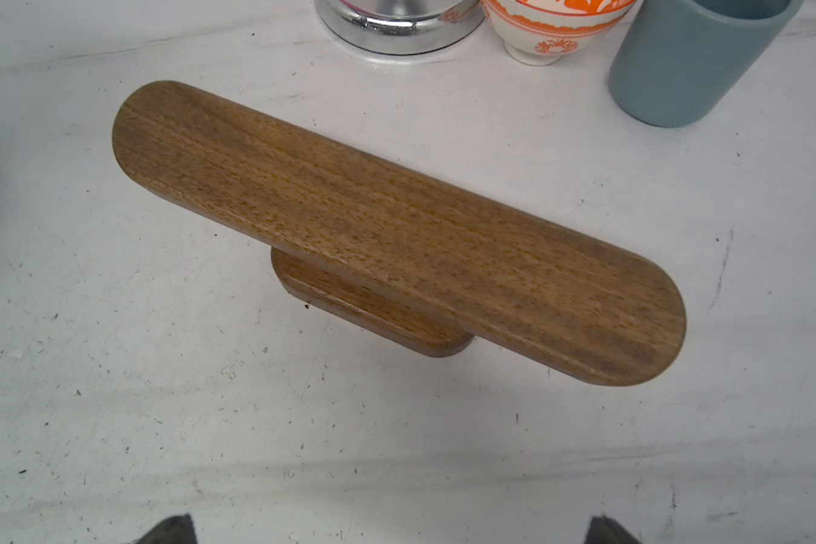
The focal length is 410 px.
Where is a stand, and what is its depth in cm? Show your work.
Pixel: (391, 224)
Opposite edges: (112, 146), (675, 359)
Size in pixels = sqrt((675 - 112)^2 + (359 - 146)^2) = 602 px
Real size ≈ 25.3 cm
Distance from the camera = focal length * real size / size in pixels = 410 * 25.3 / 602 = 17.2 cm
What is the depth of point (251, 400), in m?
0.23
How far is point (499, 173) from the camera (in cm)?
27.7
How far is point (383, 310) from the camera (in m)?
0.23
